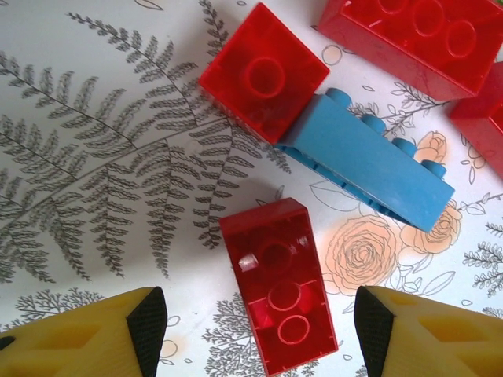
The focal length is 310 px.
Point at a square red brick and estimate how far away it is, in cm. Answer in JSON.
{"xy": [264, 71], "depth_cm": 10.0}
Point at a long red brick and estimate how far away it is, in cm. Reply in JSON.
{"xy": [280, 290], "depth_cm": 11.4}
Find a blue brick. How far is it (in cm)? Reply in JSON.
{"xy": [369, 168], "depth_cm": 10.3}
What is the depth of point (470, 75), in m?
0.115
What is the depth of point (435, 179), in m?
0.109
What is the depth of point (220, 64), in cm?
9.5
